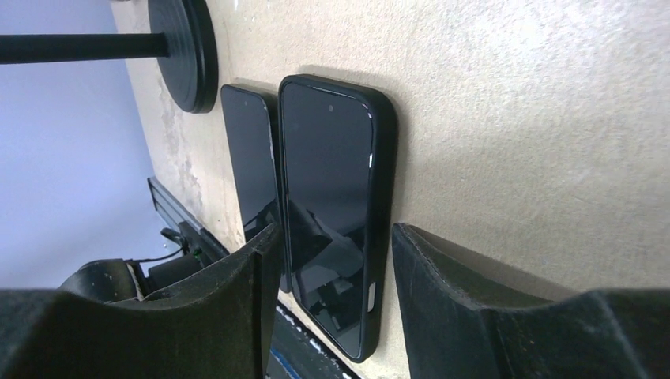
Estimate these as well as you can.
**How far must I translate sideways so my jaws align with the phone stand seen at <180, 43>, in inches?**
It's 4.6 in left.

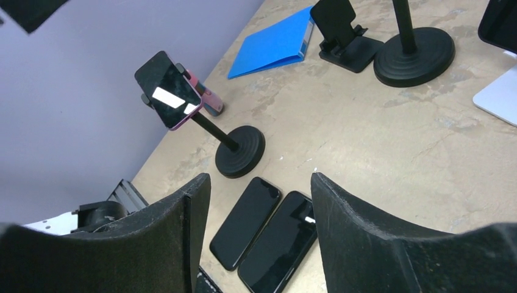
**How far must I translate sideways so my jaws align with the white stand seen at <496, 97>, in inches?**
It's 11.1 in right.

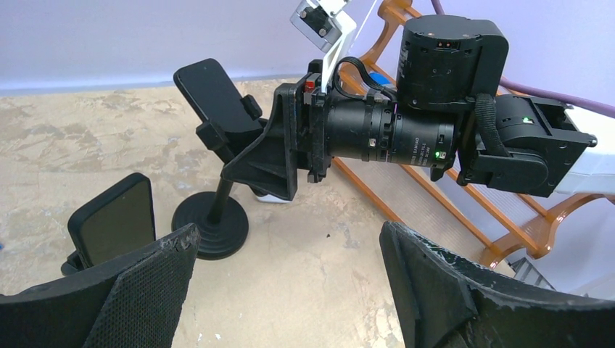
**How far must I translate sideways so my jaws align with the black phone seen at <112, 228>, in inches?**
It's 6.7 in left.

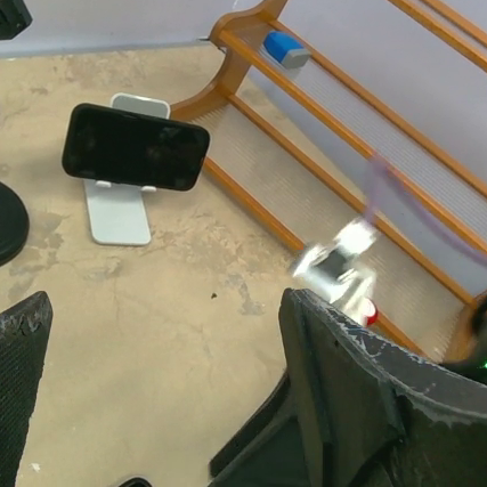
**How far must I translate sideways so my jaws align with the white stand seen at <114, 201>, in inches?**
It's 3.5 in left.

